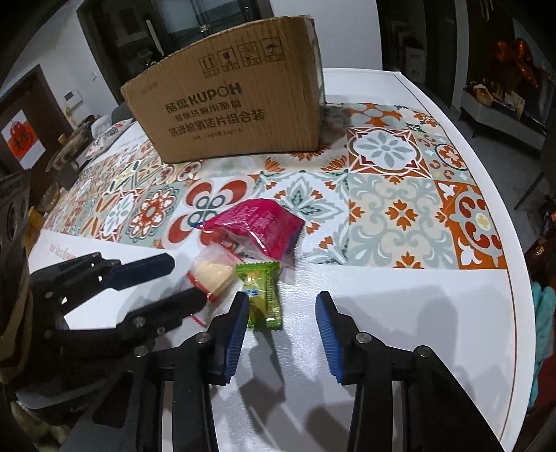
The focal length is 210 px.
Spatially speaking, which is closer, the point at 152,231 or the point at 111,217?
the point at 152,231

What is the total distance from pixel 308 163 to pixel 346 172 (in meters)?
0.043

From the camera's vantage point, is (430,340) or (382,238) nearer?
(430,340)

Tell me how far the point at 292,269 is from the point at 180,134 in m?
0.221

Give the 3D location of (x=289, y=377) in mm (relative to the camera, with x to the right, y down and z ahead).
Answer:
(5, 85, 113)

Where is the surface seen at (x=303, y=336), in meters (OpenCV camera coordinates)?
(0.014, 0.061, 0.126)

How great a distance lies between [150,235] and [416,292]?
25.9 cm

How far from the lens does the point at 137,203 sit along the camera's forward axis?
10.06 inches

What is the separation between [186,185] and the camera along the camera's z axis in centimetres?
24.4

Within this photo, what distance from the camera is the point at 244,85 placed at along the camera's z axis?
0.532 feet

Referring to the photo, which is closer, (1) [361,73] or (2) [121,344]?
(2) [121,344]

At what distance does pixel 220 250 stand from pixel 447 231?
0.627 feet

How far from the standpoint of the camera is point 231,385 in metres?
0.115

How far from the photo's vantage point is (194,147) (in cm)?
24.7

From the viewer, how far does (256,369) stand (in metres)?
0.120

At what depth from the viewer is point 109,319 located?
0.526ft

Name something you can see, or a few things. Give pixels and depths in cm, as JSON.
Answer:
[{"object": "green candy", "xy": [264, 296], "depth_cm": 13.3}]

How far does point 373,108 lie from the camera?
10.55 inches
